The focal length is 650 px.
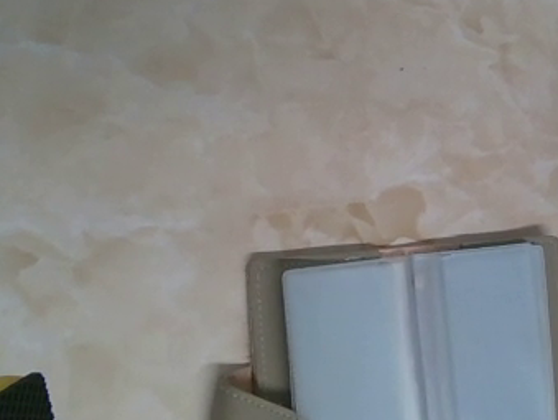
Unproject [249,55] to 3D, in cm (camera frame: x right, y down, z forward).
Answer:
(-1.2, -6.4, 26.9)

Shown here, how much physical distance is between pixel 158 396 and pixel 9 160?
9.9cm

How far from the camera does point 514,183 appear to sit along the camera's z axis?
1.026 feet

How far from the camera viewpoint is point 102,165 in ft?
0.807

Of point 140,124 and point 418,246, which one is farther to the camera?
point 418,246

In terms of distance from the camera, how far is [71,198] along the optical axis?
0.242 metres

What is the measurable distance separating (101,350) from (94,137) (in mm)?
76

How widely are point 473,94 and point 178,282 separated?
6.54 inches

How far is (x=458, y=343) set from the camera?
11.18 inches

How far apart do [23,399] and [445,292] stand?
22.0cm

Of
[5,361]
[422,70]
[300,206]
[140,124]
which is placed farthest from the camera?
[422,70]

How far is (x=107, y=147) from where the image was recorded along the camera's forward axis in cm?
24.7

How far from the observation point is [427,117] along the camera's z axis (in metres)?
0.297

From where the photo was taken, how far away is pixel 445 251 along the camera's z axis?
0.290 meters

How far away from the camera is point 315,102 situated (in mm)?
277

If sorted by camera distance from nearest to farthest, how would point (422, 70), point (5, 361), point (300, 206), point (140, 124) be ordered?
point (5, 361) → point (140, 124) → point (300, 206) → point (422, 70)

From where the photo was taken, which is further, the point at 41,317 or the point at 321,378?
the point at 321,378

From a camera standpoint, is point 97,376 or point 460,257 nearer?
point 97,376

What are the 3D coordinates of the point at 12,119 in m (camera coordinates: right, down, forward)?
(-0.092, -0.032, 0.237)

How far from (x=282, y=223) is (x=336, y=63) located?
0.075 meters

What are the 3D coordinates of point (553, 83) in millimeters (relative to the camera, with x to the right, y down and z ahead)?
(146, -67, 327)

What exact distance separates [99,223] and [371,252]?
0.110 metres

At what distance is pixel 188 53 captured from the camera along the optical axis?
26.0 centimetres
